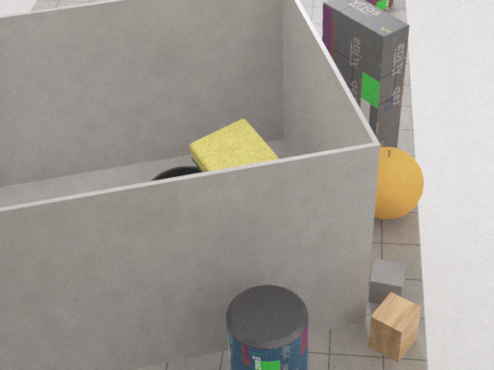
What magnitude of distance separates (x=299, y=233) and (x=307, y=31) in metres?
0.219

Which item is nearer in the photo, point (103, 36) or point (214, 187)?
point (214, 187)

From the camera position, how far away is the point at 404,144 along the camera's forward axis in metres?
1.010

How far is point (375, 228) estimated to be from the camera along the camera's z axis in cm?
90.3

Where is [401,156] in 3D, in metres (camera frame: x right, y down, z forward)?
(0.164, -0.030, 0.881)

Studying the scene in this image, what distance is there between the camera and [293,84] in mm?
917

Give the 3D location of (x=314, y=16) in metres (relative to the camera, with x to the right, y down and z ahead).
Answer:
(0.101, -0.253, 1.247)

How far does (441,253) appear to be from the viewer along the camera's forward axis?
6.646 ft

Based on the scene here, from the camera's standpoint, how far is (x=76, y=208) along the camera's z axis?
0.635 meters

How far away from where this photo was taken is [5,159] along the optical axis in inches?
37.45

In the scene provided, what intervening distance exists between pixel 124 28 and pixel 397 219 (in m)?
0.360

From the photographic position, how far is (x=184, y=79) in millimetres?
935

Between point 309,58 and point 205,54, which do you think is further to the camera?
point 205,54

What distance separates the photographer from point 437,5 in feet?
9.593

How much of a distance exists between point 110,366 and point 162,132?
0.312 metres

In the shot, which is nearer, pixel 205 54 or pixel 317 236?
pixel 317 236

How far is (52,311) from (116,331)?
0.211ft
